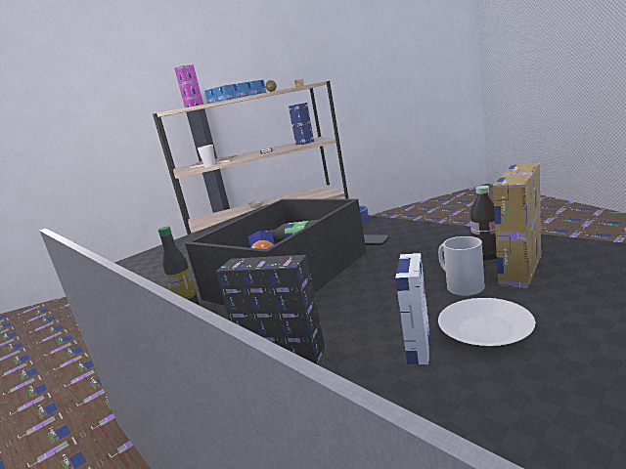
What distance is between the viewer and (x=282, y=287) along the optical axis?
0.768m

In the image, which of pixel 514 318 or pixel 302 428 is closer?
pixel 302 428

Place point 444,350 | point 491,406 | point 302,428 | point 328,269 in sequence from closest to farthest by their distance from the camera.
point 302,428 < point 491,406 < point 444,350 < point 328,269

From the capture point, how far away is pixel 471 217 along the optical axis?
1.090 m

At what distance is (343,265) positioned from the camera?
3.947 ft

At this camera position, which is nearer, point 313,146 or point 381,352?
point 381,352

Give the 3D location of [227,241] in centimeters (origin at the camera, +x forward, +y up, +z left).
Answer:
(123.8, -2.1, 24.7)

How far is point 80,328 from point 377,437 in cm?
153.2

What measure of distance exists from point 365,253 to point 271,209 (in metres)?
0.333

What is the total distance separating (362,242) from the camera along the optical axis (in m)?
1.276

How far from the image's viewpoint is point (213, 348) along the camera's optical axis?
63.3cm

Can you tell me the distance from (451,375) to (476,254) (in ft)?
1.017

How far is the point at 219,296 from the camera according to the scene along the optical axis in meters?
1.131

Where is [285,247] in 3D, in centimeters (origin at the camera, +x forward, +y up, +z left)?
(100.3, -3.1, 6.5)

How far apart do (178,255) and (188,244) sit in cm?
4.9

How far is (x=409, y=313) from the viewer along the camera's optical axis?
72.6cm

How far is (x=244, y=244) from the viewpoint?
129.0cm
